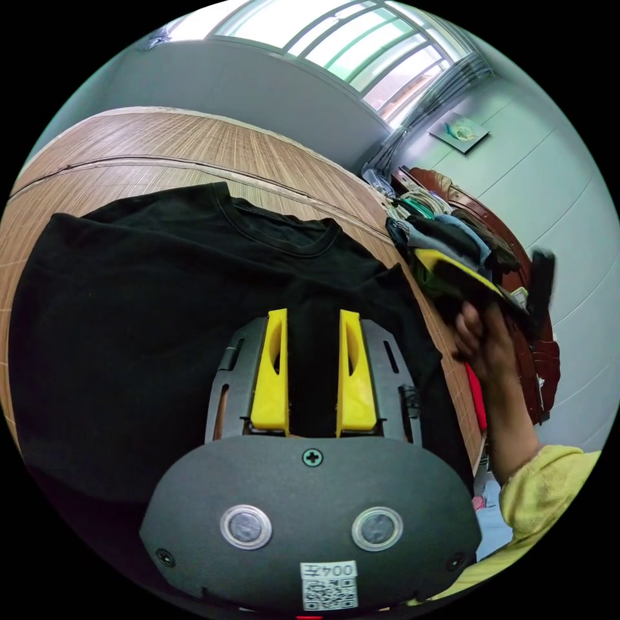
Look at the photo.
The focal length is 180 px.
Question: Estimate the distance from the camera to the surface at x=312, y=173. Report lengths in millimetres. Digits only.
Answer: 564

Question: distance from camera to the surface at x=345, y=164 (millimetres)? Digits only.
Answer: 1545

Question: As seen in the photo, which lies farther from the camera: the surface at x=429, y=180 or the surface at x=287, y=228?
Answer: surface at x=429, y=180

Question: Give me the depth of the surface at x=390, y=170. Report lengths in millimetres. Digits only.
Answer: 1499

